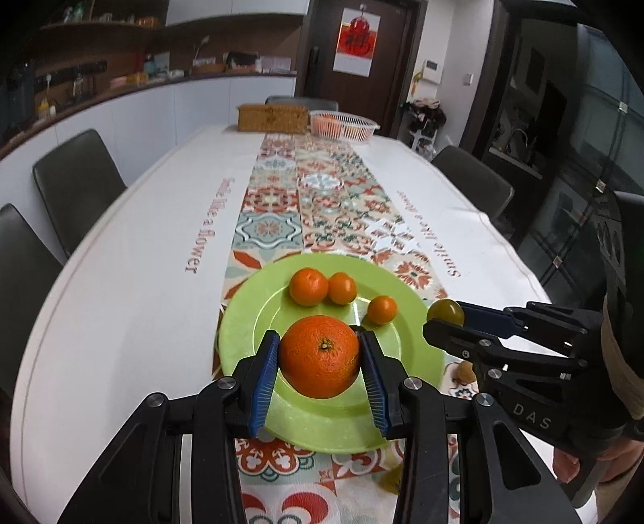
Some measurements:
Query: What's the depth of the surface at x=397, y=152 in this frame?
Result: The surface at x=397, y=152 appears at a camera distance of 80.6 cm.
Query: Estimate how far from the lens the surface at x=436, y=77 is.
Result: The camera sees the surface at x=436, y=77 at a depth of 149.2 cm.
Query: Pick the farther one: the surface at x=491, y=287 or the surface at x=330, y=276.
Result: Given the surface at x=491, y=287 and the surface at x=330, y=276, the farther one from the lens is the surface at x=491, y=287.
